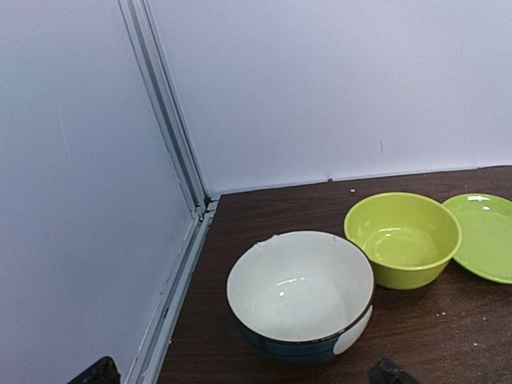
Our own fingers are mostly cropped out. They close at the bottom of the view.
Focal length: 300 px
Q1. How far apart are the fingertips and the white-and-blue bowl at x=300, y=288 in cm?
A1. 17.2cm

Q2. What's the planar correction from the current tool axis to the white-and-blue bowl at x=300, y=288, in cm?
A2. Right 4.9cm, down 7.1cm

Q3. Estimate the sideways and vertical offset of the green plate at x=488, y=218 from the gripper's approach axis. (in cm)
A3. Right 30.6cm, down 2.6cm

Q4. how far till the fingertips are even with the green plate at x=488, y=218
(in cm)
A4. 20.5cm

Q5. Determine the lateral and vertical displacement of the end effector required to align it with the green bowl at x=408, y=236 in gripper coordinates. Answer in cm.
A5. Right 17.7cm, down 4.4cm

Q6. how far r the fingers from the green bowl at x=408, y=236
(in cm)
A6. 26.7cm

